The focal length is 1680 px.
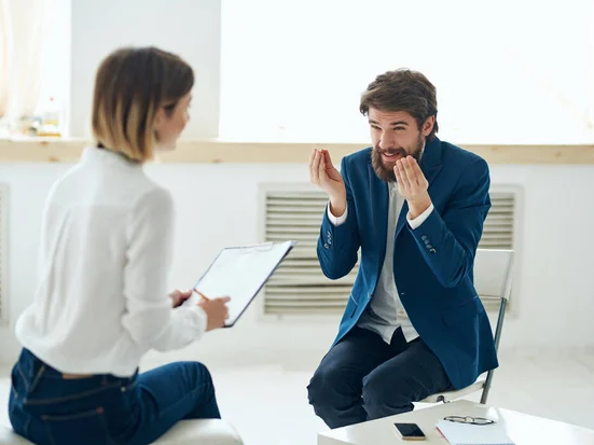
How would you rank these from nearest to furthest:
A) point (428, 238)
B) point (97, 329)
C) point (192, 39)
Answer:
1. point (97, 329)
2. point (428, 238)
3. point (192, 39)

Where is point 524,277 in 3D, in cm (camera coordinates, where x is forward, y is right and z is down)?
(712, 96, 23)

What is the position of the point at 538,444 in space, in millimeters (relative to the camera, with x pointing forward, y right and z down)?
(3396, 487, 448)

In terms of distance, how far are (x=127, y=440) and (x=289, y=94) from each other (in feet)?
14.1

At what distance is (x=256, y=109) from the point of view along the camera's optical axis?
7.05 m

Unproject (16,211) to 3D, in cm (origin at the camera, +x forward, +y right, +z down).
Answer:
(649, -108, -4)

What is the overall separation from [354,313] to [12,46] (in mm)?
2628

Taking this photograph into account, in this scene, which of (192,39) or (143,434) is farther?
(192,39)

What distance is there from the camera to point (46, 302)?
2.84m

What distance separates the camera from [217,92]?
6677mm

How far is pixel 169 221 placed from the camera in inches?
110

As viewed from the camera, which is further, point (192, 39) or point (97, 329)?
point (192, 39)

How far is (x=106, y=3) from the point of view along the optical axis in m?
6.44

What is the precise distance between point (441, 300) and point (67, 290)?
155cm

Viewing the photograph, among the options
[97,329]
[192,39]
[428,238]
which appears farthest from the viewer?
[192,39]

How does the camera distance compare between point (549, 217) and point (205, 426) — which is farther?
point (549, 217)

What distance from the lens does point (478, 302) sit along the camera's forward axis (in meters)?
4.25

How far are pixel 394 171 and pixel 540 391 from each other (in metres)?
2.34

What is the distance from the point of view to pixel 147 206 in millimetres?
2731

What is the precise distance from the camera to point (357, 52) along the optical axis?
7.12 metres

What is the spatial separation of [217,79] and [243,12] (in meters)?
0.44

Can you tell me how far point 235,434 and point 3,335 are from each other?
3.71m

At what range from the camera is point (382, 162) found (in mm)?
4266
